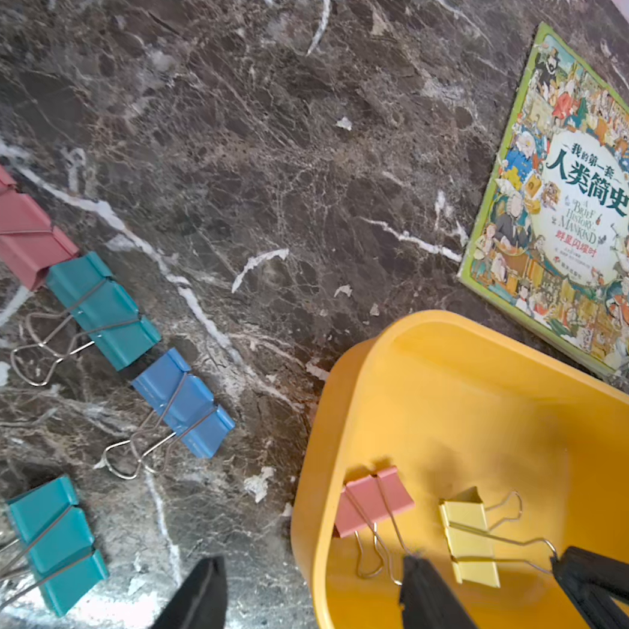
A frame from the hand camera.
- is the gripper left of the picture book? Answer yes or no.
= Yes.
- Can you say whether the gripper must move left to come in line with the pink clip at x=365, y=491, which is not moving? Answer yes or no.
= No.
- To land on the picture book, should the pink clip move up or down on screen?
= up
